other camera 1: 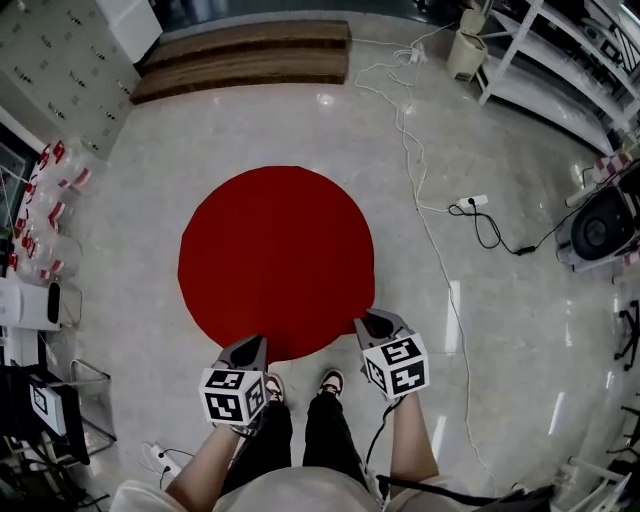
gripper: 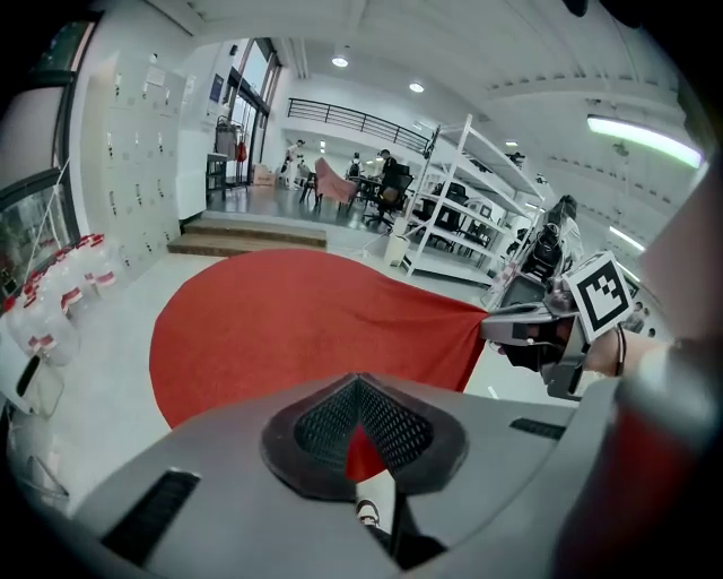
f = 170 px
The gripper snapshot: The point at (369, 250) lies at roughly 7.9 ft from the camera.
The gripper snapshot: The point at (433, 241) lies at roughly 10.1 ft from the camera.
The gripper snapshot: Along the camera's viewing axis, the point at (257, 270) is 1.1 ft out.
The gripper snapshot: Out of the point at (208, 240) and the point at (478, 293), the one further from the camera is the point at (478, 293).
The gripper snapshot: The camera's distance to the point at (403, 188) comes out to 8.5 ft.
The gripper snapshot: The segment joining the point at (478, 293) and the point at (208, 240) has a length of 12.0 ft.
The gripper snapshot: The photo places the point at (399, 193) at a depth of 8.5 ft.
